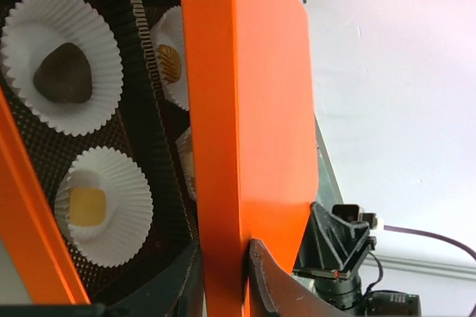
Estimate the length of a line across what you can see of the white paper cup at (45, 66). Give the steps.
Physical span ~ 6.6 cm
Edges: (1, 66), (121, 66)
Apparent span = 121 - 1 = 120 px
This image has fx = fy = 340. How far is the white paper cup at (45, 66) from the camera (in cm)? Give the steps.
Distance from the camera = focal length * physical span / apparent span = 340 * 6.6 / 120 = 18.7 cm
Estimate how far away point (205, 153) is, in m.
0.12
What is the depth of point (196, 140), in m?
0.12
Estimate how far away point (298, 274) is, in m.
0.41
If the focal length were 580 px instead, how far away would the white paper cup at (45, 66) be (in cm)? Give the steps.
Distance from the camera = focal length * physical span / apparent span = 580 * 6.6 / 120 = 31.9 cm
